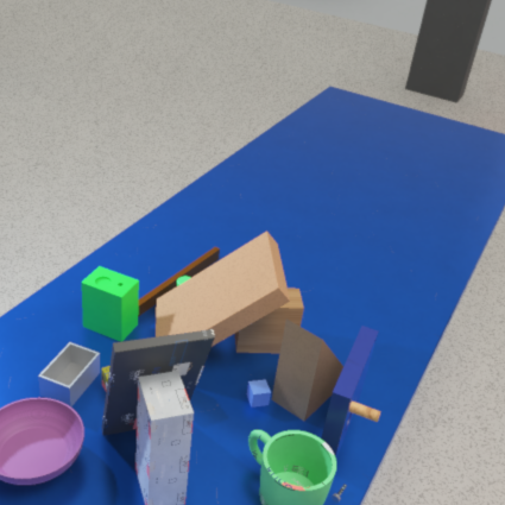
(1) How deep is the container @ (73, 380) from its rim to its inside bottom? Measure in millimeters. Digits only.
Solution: 32
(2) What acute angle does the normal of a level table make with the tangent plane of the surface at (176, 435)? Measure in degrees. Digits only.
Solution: 0
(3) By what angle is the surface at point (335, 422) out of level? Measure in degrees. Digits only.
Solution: 90
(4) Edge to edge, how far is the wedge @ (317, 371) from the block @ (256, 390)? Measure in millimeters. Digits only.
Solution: 7
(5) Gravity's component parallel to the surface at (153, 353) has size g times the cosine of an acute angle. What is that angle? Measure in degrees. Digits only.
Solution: 21
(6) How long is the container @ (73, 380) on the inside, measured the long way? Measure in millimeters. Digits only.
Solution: 65
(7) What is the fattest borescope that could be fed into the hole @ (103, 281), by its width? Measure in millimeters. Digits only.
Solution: 22
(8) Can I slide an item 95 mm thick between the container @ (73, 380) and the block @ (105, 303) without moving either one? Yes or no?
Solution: no
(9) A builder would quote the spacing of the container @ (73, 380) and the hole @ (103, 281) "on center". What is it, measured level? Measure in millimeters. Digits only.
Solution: 122
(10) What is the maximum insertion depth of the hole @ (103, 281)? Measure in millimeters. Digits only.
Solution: 3
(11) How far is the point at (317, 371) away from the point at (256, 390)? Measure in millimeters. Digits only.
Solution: 93
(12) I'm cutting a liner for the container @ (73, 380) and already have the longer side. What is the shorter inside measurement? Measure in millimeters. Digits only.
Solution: 40
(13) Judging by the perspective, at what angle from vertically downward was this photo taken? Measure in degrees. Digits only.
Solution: 56
